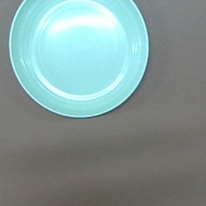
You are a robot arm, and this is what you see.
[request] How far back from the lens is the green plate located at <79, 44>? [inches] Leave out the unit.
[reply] 21.7
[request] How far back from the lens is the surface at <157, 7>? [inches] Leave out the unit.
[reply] 21.7
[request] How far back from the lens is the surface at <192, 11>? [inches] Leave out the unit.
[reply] 21.8
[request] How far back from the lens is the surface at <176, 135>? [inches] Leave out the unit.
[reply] 22.6
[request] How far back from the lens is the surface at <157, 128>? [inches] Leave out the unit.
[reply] 22.5
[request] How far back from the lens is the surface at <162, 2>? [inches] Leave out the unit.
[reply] 21.7
